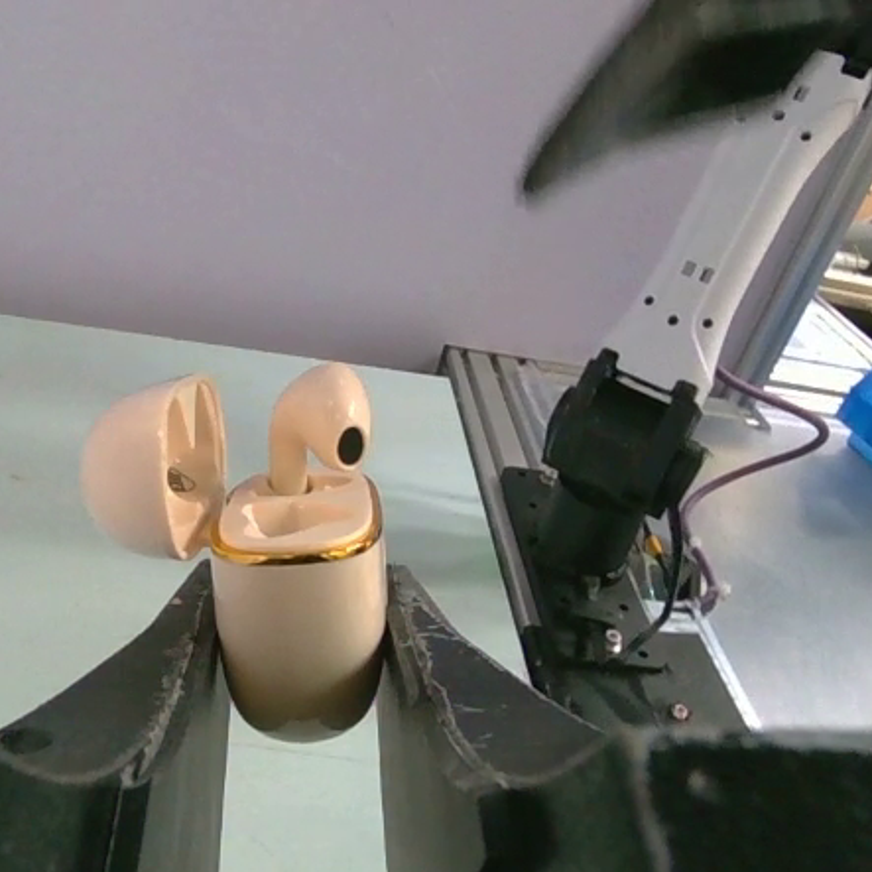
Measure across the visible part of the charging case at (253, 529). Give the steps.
True span ≈ 4.8 cm
Endpoints: (148, 389), (374, 689)
Span in pixels = sqrt((374 - 148)^2 + (689 - 389)^2) = 376 px
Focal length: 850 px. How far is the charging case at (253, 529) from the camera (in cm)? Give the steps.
Distance = focal length * true span / span in pixels = 850 * 4.8 / 376 = 10.9 cm
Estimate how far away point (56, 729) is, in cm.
7.7
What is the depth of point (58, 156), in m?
0.722
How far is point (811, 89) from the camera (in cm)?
43.9
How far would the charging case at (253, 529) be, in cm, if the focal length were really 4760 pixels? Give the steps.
Distance = focal length * true span / span in pixels = 4760 * 4.8 / 376 = 60.8 cm
